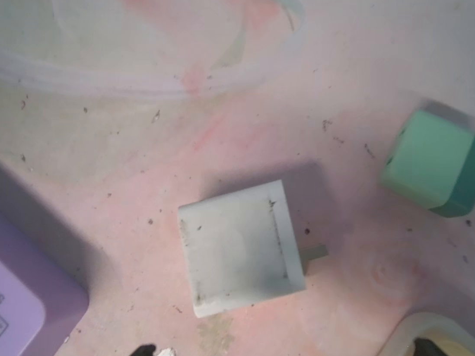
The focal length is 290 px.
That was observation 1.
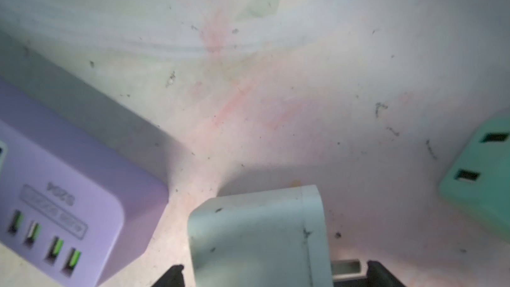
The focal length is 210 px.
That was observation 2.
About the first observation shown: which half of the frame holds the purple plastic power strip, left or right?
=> left
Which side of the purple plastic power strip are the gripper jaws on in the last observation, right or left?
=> right
